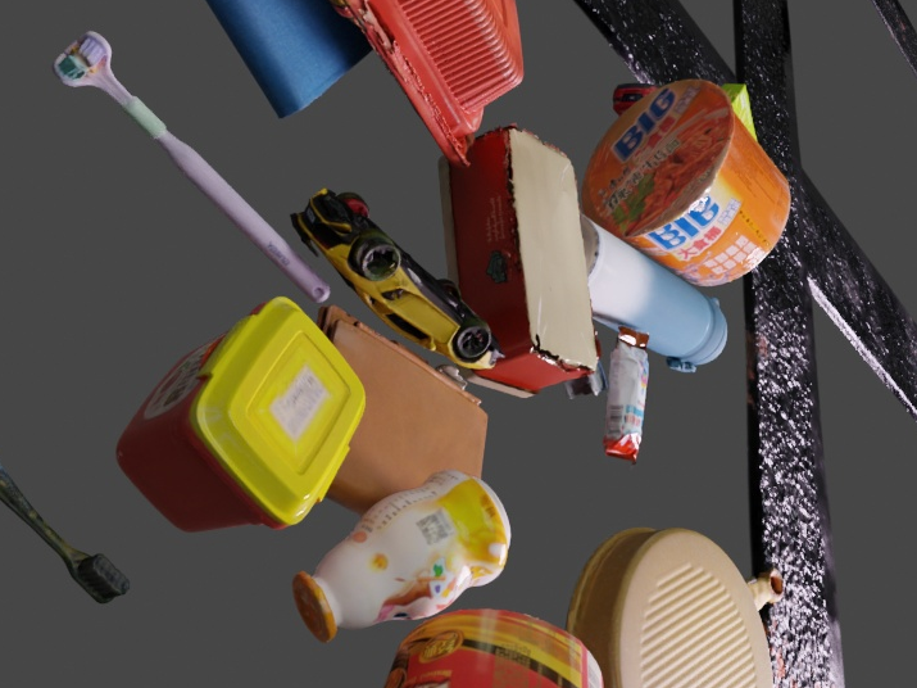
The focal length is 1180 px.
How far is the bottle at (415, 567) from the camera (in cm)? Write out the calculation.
Opposite edges: (299, 612), (504, 509)
True size across the view ≈ 11.6 cm
Size in pixels = √((504 - 299)² + (612 - 509)²) = 229 px
Distance = focal length × true size / size in pixels = 1180 × 11.6 / 229 = 59.8 cm
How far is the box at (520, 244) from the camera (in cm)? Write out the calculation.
Opposite edges: (501, 126), (535, 394)
True size across the view ≈ 18.2 cm
Size in pixels = √((535 - 501)² + (394 - 126)²) = 270 px
Distance = focal length × true size / size in pixels = 1180 × 18.2 / 270 = 79.5 cm
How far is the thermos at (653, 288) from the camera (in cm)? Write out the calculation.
Opposite edges: (585, 252), (727, 340)
True size across the view ≈ 13.2 cm
Size in pixels = √((727 - 585)² + (340 - 252)²) = 167 px
Distance = focal length × true size / size in pixels = 1180 × 13.2 / 167 = 93.3 cm
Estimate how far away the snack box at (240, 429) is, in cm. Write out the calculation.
Opposite edges: (163, 517), (335, 346)
True size across the view ≈ 10.9 cm
Size in pixels = √((335 - 163)² + (517 - 346)²) = 243 px
Distance = focal length × true size / size in pixels = 1180 × 10.9 / 243 = 52.9 cm
